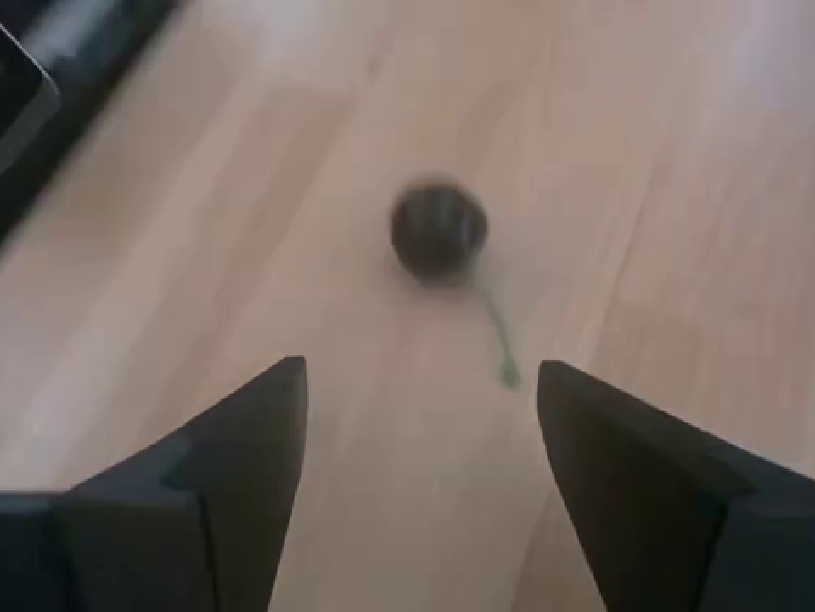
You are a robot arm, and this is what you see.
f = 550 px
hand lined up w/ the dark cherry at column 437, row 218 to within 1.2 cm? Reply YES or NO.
NO
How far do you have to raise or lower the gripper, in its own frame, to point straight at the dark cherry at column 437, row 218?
1.0 in up
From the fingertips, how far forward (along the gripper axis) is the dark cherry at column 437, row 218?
roughly 1.9 in
